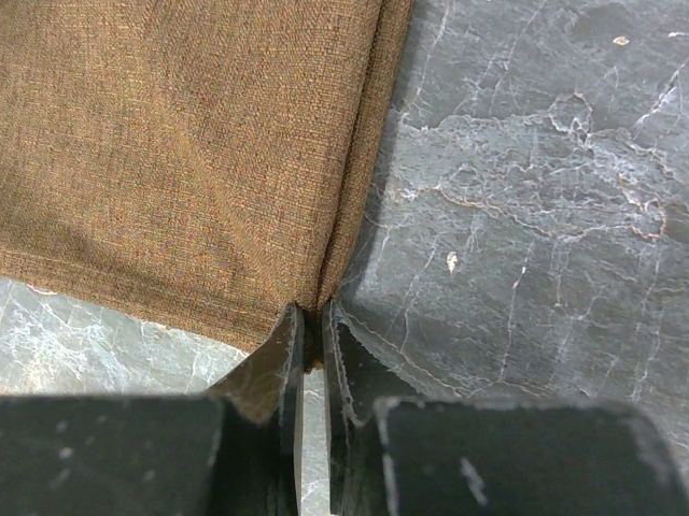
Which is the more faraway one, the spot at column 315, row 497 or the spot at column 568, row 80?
The spot at column 315, row 497.

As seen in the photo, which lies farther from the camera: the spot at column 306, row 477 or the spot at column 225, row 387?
The spot at column 306, row 477.

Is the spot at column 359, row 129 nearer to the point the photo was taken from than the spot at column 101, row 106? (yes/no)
Yes.

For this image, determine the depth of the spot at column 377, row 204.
Approximately 14.9 centimeters.

